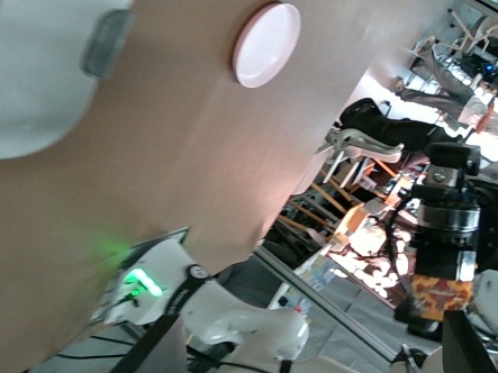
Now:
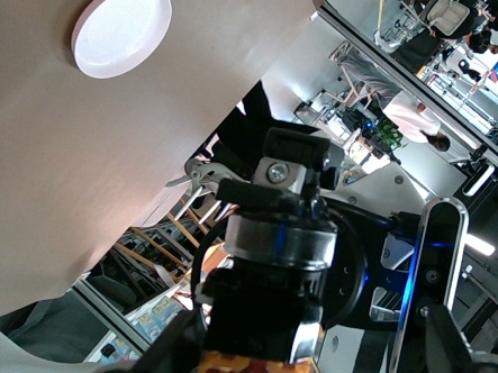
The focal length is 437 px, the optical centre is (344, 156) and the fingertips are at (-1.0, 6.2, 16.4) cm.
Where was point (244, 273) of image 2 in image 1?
[430, 235]
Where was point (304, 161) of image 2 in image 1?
[455, 165]
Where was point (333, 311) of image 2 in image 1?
[485, 259]
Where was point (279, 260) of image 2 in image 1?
[447, 227]
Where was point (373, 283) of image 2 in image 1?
out of view
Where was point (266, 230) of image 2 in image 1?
[439, 212]
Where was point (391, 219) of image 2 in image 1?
out of view
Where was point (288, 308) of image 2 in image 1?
[455, 252]
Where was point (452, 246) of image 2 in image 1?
out of view
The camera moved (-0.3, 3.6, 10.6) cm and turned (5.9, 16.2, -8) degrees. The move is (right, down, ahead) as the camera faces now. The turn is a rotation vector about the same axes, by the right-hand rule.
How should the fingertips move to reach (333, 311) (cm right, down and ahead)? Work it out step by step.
Same point in image 1: (485, 259)
Lens distortion: small
Without the rotation = (485, 259) rotated by (-5.9, -16.2, 8) degrees = (341, 312)
Parallax in x = 341 - 333 = 8 px, too small to triangulate
Depth ≈ 25.3 cm
Right of the camera = (x - centre x) × depth / focal length = (333 - 344) × 25.3 / 437 = -0.6 cm
Down from the camera = (y - centre y) × depth / focal length = (311 - 156) × 25.3 / 437 = 9.0 cm
Offset = (right, down, depth) - fingertips = (-0.6, 9.0, 25.3) - (-1.0, 6.2, 16.4) = (0.4, 2.8, 8.9) cm
Would the fingertips close on that exact spot? no
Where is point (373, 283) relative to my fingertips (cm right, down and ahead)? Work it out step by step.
Same point in image 1: out of view, so can't triangulate
Depth ≈ 26.3 cm
Right of the camera = (x - centre x) × depth / focal length = (373 - 344) × 26.3 / 437 = 1.7 cm
Down from the camera = (y - centre y) × depth / focal length = (283 - 156) × 26.3 / 437 = 7.6 cm
Offset = (right, down, depth) - fingertips = (1.7, 7.6, 26.3) - (-1.0, 6.2, 16.4) = (2.7, 1.4, 9.9) cm
Would the fingertips close on that exact spot? no
